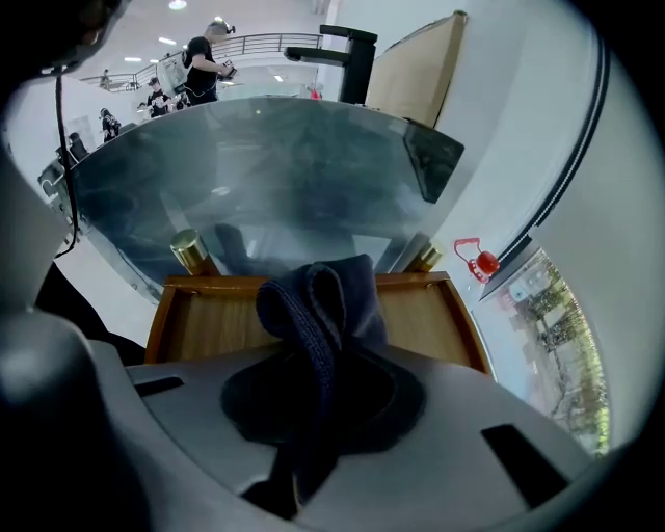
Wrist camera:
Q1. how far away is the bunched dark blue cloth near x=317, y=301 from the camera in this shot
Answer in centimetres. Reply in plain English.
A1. The z-distance from the camera to the bunched dark blue cloth near x=317, y=301 is 8.6cm.

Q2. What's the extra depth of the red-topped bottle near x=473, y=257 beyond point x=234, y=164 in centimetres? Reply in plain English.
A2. The range offset of the red-topped bottle near x=473, y=257 beyond point x=234, y=164 is 8.6cm.

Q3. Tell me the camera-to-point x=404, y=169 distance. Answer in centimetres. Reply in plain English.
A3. Point x=404, y=169 is at a depth of 11.1cm.

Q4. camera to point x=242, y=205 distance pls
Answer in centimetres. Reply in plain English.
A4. Point x=242, y=205 is at a depth of 12.0cm.

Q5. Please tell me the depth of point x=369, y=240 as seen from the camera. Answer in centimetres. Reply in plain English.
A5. From the viewpoint of this photo, point x=369, y=240 is 16.9cm away.

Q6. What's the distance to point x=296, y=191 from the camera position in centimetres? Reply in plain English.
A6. From the viewpoint of this photo, point x=296, y=191 is 11.9cm away.

